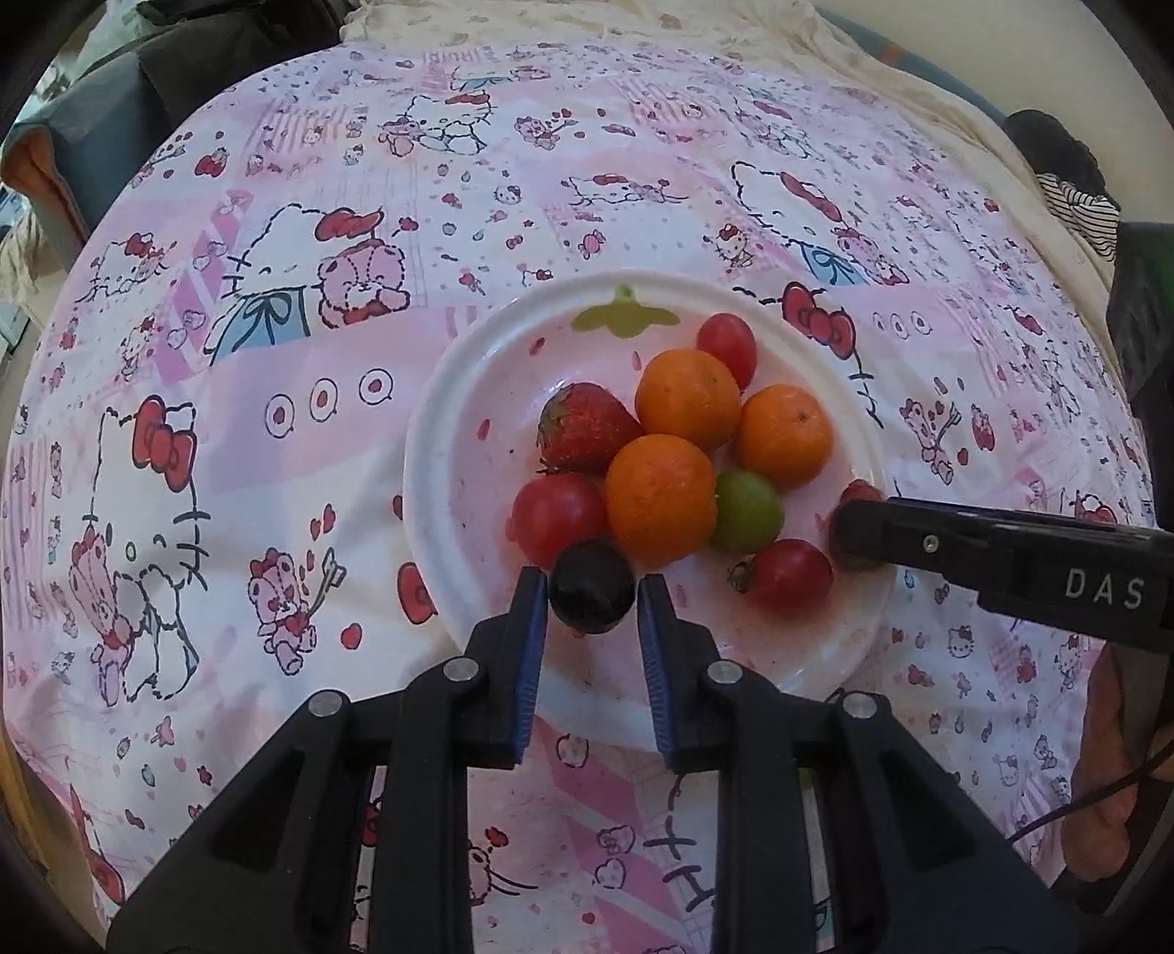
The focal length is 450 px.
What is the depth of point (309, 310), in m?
0.162
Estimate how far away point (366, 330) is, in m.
0.166
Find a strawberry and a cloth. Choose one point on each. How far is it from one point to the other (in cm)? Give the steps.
Strawberry: at (585, 425), depth ≈ 15.6 cm
Cloth: at (205, 455), depth ≈ 13.1 cm
Gap in the image plane ≈ 15.1 cm
Depth gap = 15.6 − 13.1 = 2.5 cm
Distance = √(gap in the image plane² + depth gap²) = √(15.1² + 2.5²) = 15.3 cm
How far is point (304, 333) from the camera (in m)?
0.160
